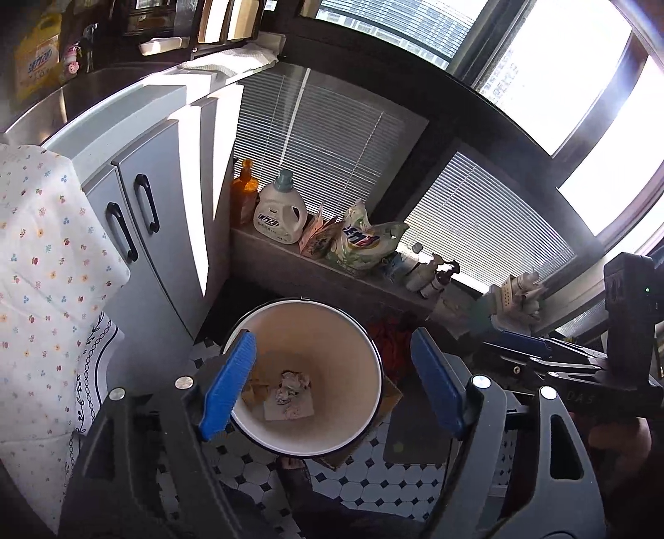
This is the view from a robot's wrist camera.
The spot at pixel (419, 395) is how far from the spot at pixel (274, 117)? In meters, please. 1.281 meters
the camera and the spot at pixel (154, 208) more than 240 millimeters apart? Yes
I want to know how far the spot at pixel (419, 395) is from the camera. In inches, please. 42.2 inches
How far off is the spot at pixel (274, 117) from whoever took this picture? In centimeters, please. 60.8 centimeters
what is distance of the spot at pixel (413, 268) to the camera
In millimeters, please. 873 millimeters
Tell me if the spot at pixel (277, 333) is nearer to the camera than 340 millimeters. No
